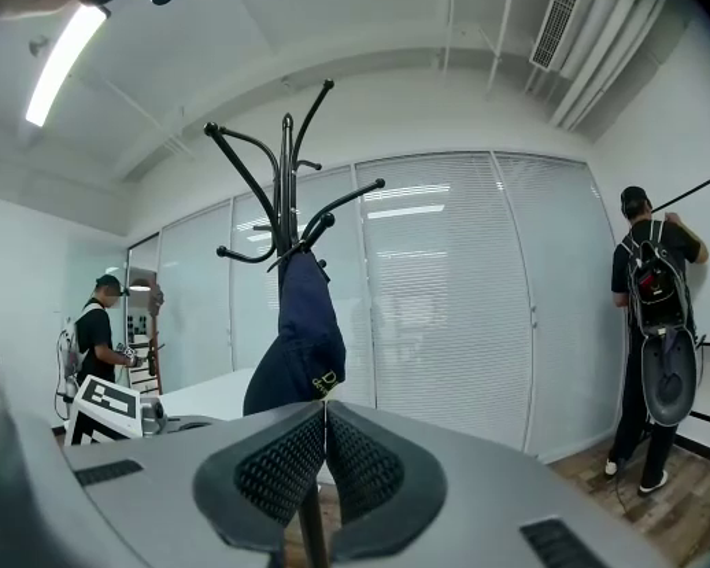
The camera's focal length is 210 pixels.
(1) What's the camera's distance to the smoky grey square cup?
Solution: No smoky grey square cup in this image
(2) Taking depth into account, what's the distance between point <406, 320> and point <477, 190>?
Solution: 106 cm
